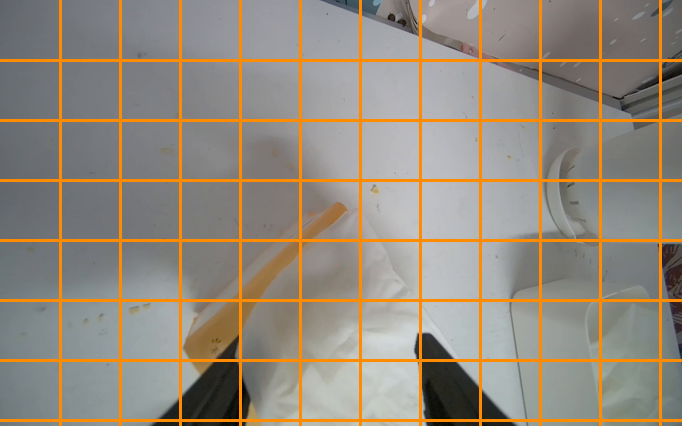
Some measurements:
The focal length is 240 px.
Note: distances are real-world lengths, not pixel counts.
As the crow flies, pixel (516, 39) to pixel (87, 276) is 487 mm.
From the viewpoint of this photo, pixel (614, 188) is 240 mm away.
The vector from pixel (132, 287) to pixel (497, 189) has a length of 328 mm.
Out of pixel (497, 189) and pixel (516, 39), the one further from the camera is pixel (516, 39).
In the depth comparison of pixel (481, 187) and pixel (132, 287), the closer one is pixel (132, 287).
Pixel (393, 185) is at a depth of 214 mm.
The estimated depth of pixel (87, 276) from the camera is 129 mm.
